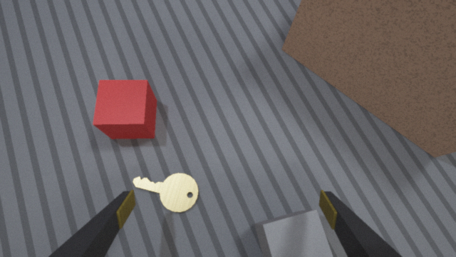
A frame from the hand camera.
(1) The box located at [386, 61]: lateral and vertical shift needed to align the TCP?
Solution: 9.6 cm to the right and 6.2 cm up to line up with the box located at [386, 61].
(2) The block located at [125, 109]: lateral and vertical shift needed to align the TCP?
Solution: 6.2 cm to the left and 3.4 cm up to line up with the block located at [125, 109].
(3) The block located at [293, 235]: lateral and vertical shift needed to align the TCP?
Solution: 3.5 cm to the right and 2.4 cm down to line up with the block located at [293, 235].
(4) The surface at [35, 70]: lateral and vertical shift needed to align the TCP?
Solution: 14.6 cm to the left and 5.3 cm up to line up with the surface at [35, 70].
